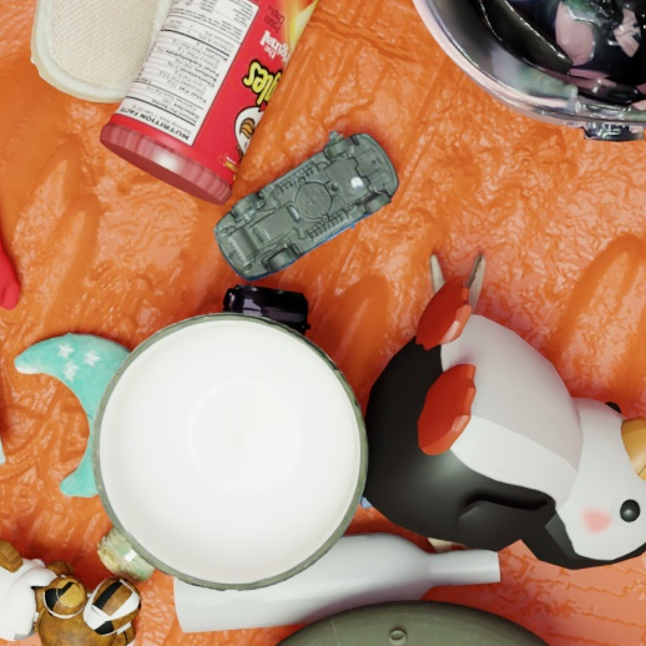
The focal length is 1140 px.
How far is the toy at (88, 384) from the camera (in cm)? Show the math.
Endpoints: (72, 333), (72, 496)
Physical size ≈ 10.3 cm
Size in the image = 496 - 333 = 163 px
Distance from the camera = focal length × physical size / size in the image = 1140 × 10.3 / 163 = 72.0 cm
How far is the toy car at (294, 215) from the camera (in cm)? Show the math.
Endpoints: (229, 263), (384, 150)
Physical size ≈ 12.0 cm
Size in the image = √((384 - 229)² + (263 - 150)²) = 192 px
Distance from the camera = focal length × physical size / size in the image = 1140 × 12.0 / 192 = 71.2 cm
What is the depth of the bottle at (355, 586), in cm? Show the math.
Endpoints: (179, 619), (494, 551)
Physical size ≈ 19.8 cm
Size in the image = √((494 - 179)² + (619 - 551)²) = 322 px
Distance from the camera = focal length × physical size / size in the image = 1140 × 19.8 / 322 = 70.1 cm
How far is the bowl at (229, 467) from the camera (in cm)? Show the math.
Endpoints: (91, 457), (368, 457)
Physical size ≈ 15.9 cm
Size in the image = 368 - 91 = 277 px
Distance from the camera = focal length × physical size / size in the image = 1140 × 15.9 / 277 = 65.4 cm
